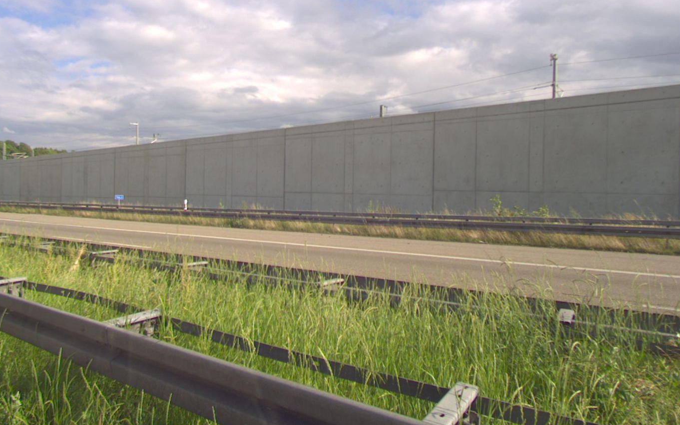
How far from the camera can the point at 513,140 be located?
23.8 meters

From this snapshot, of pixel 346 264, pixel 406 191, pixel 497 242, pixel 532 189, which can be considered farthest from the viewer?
pixel 406 191

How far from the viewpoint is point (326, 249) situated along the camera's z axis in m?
15.0

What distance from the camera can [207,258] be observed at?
1207 cm

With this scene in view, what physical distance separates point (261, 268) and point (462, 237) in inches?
398

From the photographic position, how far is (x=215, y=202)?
3515cm

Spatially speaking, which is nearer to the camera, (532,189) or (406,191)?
(532,189)

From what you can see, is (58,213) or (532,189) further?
(58,213)

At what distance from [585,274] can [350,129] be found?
19.4 metres

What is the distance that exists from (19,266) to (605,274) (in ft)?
35.4

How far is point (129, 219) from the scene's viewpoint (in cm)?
3076

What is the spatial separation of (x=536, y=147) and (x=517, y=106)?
6.88 feet

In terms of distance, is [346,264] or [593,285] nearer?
[593,285]

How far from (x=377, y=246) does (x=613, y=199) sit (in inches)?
450

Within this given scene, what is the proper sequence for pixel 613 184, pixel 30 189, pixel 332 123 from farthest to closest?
pixel 30 189, pixel 332 123, pixel 613 184

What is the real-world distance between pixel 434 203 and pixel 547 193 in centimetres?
521

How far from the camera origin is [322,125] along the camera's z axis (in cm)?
2973

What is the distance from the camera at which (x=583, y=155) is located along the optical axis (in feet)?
72.9

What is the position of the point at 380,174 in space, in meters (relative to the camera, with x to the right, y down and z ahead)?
(2.17, -2.04, 27.67)

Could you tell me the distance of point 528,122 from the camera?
76.6 feet

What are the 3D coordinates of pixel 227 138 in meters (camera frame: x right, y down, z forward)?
(-7.99, -5.05, 34.39)

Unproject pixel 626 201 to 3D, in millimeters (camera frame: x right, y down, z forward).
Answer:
(11485, -479, 21472)

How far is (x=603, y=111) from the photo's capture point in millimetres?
21750
